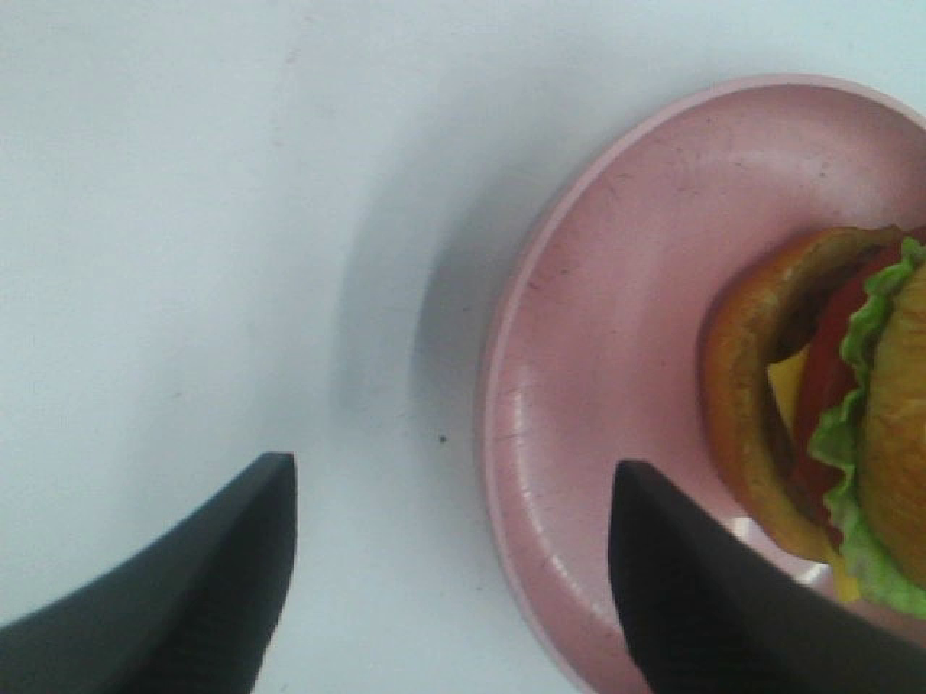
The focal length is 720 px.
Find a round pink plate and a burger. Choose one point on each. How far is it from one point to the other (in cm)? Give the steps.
Round pink plate: at (609, 362), depth ≈ 21.5 cm
Burger: at (854, 433), depth ≈ 17.8 cm
Offset across the image ≈ 5.4 cm
Depth offset = 21.5 - 17.8 = 3.7 cm
Total distance = √(offset across the image² + depth offset²) = √(5.4² + 3.7²) = 6.5 cm
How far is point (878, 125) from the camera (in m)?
0.22
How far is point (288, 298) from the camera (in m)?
0.19
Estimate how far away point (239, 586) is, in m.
0.09
